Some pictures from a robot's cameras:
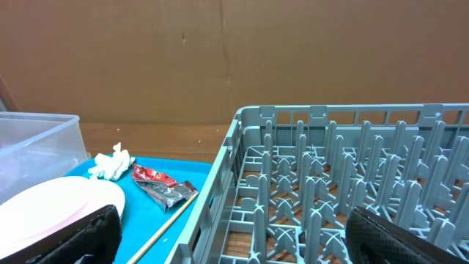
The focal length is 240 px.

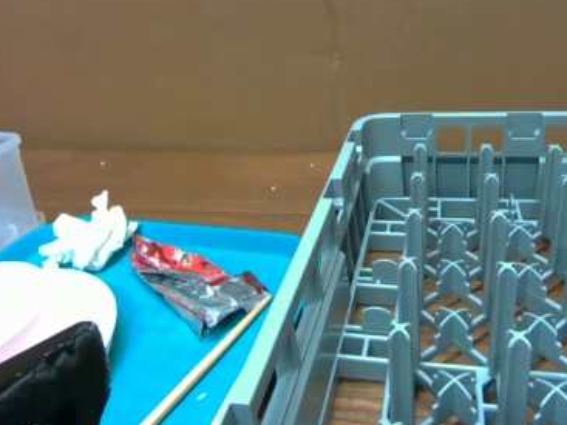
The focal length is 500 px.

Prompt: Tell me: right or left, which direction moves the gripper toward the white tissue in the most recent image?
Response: left

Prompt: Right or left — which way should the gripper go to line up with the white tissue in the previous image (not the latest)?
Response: left

